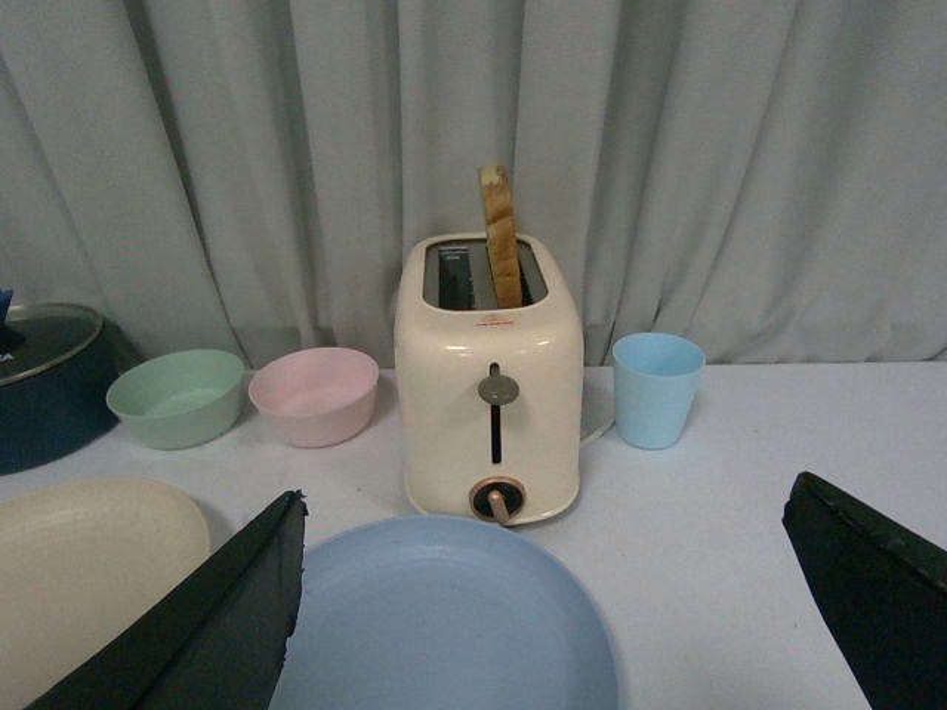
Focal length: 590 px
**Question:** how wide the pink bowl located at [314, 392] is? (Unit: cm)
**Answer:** 11.2 cm

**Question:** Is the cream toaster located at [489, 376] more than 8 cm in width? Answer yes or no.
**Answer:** yes

